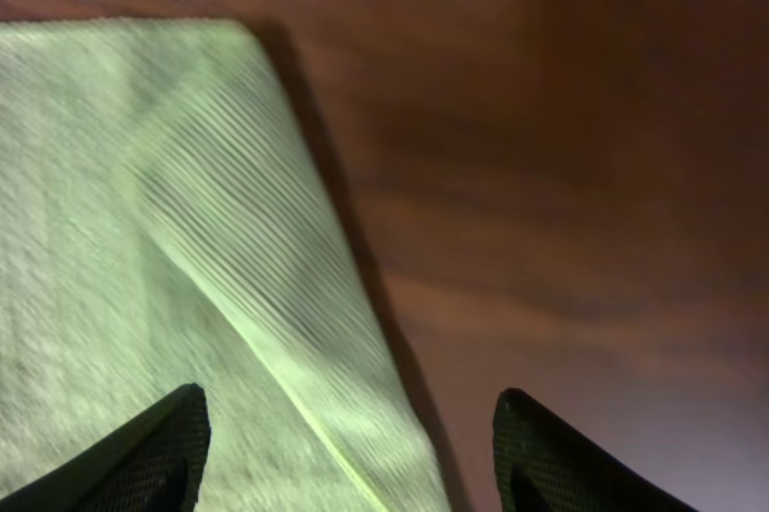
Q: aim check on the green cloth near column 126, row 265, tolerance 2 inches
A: no
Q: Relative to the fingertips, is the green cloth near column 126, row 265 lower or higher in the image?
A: higher
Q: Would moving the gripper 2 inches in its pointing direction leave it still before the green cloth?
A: yes
